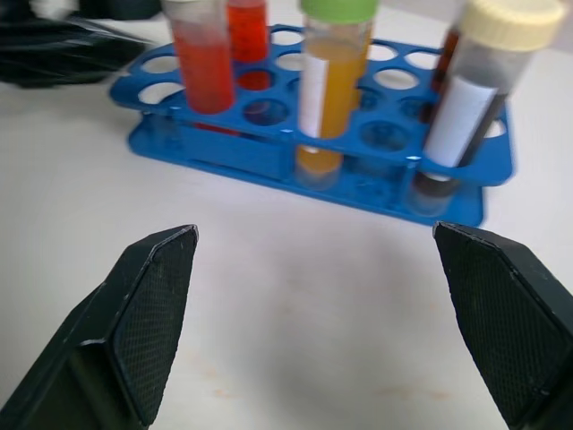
What's the z-distance of the spot at pixel (x=378, y=153) from the camera in centimetres? Digits only.
19.1
Is the spot at pixel (x=420, y=143) less than 8.1 cm away from where the picture was taken? Write 1 for yes and 0 for no.
0
am i right that the spot at pixel (x=434, y=184) is further from camera than the spot at pixel (x=209, y=407)
Write 1 for yes and 0 for no.
1
Estimate, in the real 3D scene, the distance from the spot at pixel (x=434, y=184) to the spot at pixel (x=420, y=143). Give it in centimetres. Digits only.
2.4
I wonder if the spot at pixel (x=127, y=337) is further away from the camera than the spot at pixel (x=311, y=319). Write 1 for yes and 0 for no.
0
